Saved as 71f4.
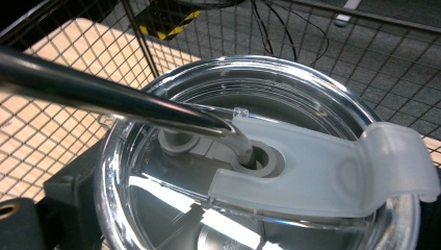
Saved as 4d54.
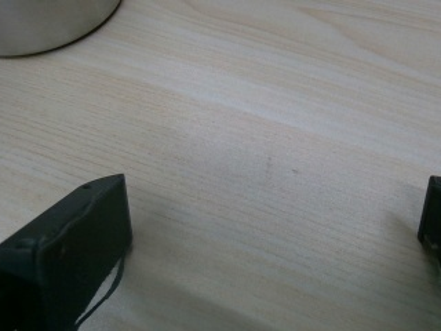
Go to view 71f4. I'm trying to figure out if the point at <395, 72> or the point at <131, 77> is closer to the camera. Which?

the point at <131, 77>

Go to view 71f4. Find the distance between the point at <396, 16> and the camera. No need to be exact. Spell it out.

four feet

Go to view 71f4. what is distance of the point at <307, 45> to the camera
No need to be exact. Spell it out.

four feet

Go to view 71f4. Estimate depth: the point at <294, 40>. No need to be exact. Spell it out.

four feet

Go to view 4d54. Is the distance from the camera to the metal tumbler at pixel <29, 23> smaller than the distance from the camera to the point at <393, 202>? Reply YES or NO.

NO

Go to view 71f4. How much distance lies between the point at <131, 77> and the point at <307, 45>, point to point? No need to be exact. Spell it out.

four feet

